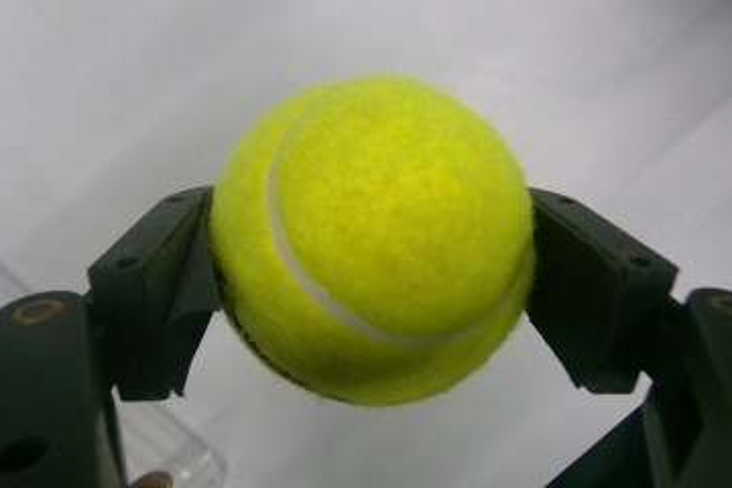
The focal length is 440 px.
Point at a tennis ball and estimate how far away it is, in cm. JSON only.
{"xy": [371, 218], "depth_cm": 7.6}
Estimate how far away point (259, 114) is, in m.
0.184
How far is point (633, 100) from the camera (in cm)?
19.9
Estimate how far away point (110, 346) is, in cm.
7.6
